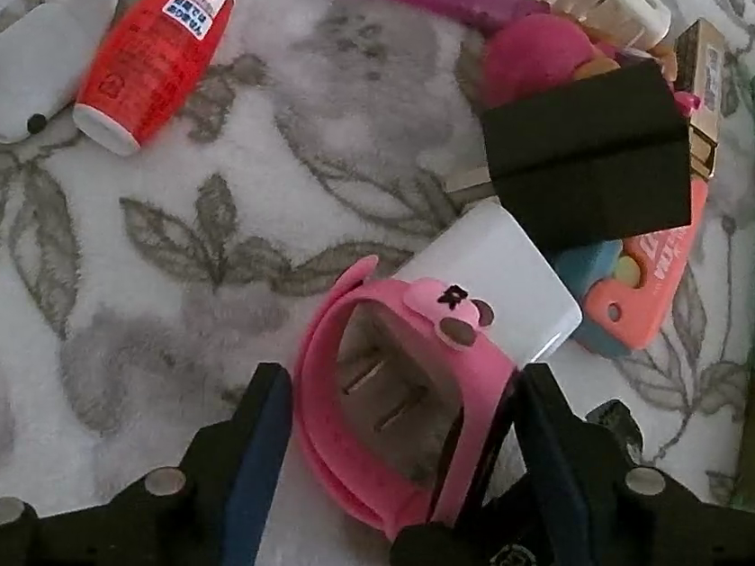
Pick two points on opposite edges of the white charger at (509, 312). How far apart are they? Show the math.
Real span ≈ 4.0 cm
Edge pixels: (443, 234), (546, 356)
Apparent span = sqrt((546 - 443)^2 + (356 - 234)^2) = 160 px
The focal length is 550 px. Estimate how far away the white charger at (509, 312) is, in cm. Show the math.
Depth = focal length * real span / apparent span = 550 * 4.0 / 160 = 13.8 cm
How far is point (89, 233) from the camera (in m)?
0.128
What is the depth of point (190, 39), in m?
0.131
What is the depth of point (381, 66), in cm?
16.6
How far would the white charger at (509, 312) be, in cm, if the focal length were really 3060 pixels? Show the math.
Depth = focal length * real span / apparent span = 3060 * 4.0 / 160 = 76.5 cm
